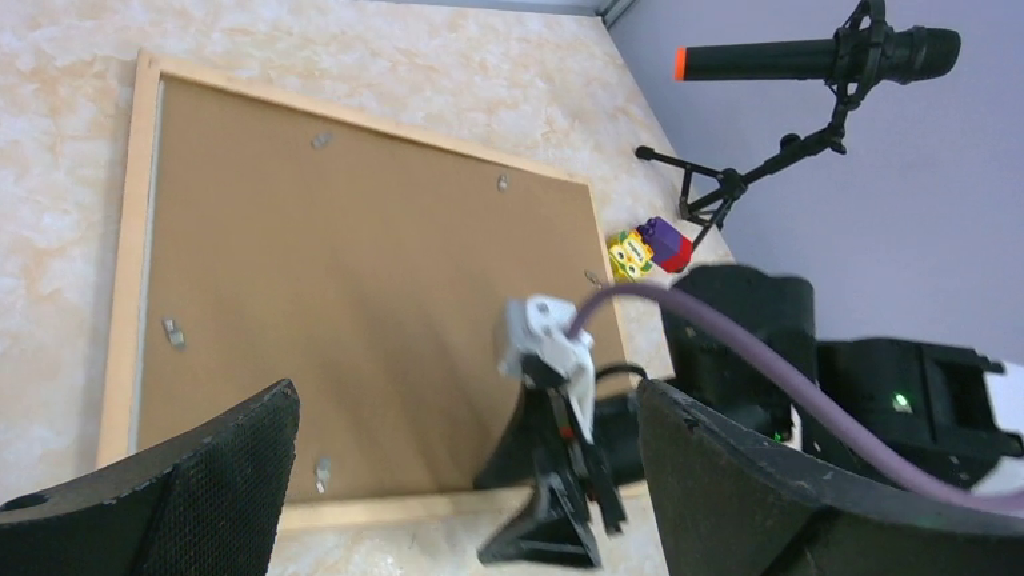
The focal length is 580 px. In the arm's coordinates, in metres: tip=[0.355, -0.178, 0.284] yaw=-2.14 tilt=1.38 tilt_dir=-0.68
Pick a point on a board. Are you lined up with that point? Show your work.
Board: at (339, 236)
Spot straight below the gripper: (254, 525)
Offset right in the image ≈ 0.027 m
Offset up in the image ≈ 0.221 m
Image right, in the arm's axes = (cos(yaw), sin(yaw)) = (cos(-2.14), sin(-2.14)) = (-0.539, -0.842)
Image up, in the arm's axes = (-sin(yaw), cos(yaw)) = (0.842, -0.539)
Move = offset right × image right + offset up × image up = 0.027 × (-0.539, -0.842) + 0.221 × (0.842, -0.539) = (0.172, -0.142) m
Target = tip + move = (0.355, -0.178) + (0.172, -0.142) = (0.527, -0.320) m
Distance to move = √(0.172² + (-0.142)²) = 0.223 m
Lined up (within 0.02 m)? 0.223 ≥ 0.02, so no
